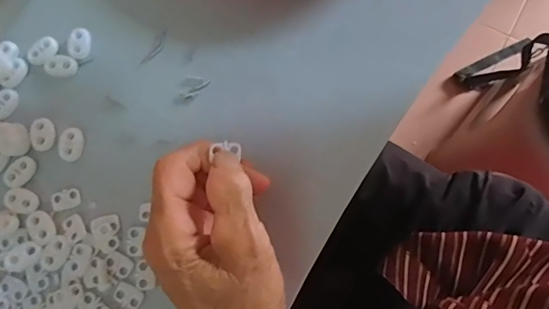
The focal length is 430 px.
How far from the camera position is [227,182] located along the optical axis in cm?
21.2

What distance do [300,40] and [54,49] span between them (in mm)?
170

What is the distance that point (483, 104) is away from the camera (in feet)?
3.200

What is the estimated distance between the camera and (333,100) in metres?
0.305

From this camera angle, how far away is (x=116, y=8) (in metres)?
0.307

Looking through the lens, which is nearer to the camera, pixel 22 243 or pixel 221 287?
pixel 221 287

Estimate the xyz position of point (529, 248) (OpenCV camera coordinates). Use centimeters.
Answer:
(21.5, 7.9, 36.3)

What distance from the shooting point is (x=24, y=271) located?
0.268 m

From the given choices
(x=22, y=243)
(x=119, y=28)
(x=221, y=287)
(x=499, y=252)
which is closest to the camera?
(x=221, y=287)

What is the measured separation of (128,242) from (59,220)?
4.7 centimetres

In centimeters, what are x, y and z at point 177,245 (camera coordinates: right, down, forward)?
(-4.6, 4.4, 20.6)

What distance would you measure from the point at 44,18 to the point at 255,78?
6.18 inches

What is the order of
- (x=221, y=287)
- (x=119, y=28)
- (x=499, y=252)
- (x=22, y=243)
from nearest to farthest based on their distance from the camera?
1. (x=221, y=287)
2. (x=22, y=243)
3. (x=119, y=28)
4. (x=499, y=252)

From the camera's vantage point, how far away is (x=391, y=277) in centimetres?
37.8

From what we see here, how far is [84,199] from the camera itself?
28.0 centimetres

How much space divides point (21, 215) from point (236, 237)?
16.1 centimetres

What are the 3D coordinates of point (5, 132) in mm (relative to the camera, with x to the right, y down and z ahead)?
(-176, -15, 282)

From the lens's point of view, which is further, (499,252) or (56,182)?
(499,252)

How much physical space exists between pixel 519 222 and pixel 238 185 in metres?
0.290

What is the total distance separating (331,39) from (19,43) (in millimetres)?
218

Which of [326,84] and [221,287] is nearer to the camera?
[221,287]

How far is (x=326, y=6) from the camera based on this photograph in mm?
292

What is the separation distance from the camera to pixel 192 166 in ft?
0.751
